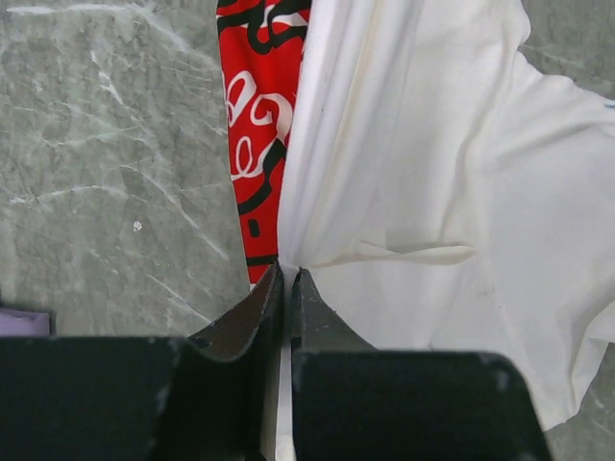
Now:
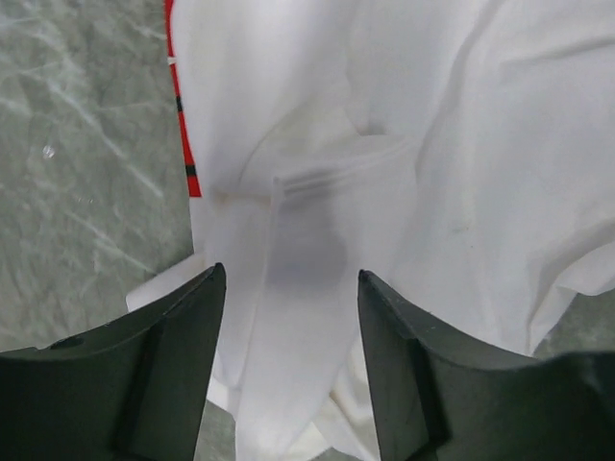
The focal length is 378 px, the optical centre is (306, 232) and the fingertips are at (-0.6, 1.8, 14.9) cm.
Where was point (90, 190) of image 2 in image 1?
[168, 256]
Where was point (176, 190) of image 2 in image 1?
[239, 253]
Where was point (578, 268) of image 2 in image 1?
[606, 318]
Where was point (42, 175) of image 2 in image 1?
[131, 245]
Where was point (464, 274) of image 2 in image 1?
[498, 330]
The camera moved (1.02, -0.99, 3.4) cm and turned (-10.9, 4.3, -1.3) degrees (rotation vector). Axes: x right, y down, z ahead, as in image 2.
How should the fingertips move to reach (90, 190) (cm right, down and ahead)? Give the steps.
Match in image 1: (168, 256)
Lens distortion: small
With the camera's turn undone = (168, 256) rotated by (10.9, -4.3, 1.3) degrees = (134, 180)
Parallax in x = 134 - 90 = 44 px
Pixels from centre = 134 - 306 = -172 px
Depth = (focal length · move right - pixels from centre · move ahead) / parallax = (378 · 1.02 - (-172) · 3.4) / 44 = (385.56 - (-584.8)) / 44 = 970.36 / 44 = 22.1 cm
Right of the camera ≈ -12.8 cm
Down from the camera ≈ -2.5 cm
Offset = (right, down, depth) - fingertips = (-12.8, -2.5, 22.1) - (-0.6, 1.8, 14.9) = (-12.2, -4.3, 7.2) cm
Between the fingers? no
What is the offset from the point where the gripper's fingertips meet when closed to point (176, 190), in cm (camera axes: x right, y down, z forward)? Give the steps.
Match in image 1: (239, 253)
Lens distortion: small
With the camera's turn undone = (239, 253) rotated by (10.9, -4.3, 1.3) degrees = (209, 179)
Parallax in x = 209 - 176 = 33 px
Pixels from centre = 209 - 306 = -97 px
Depth = (focal length · move right - pixels from centre · move ahead) / parallax = (378 · 1.02 - (-97) · 3.4) / 33 = (385.56 - (-329.8)) / 33 = 715.36 / 33 = 21.7 cm
Right of the camera = (x - centre x) · depth / focal length = (176 - 306) · 21.7 / 378 = -7.5 cm
Down from the camera = (y - centre y) · depth / focal length = (190 - 232) · 21.7 / 378 = -2.4 cm
Offset = (right, down, depth) - fingertips = (-7.5, -2.4, 21.7) - (-0.6, 1.8, 14.9) = (-6.9, -4.2, 6.8) cm
Between the fingers? no
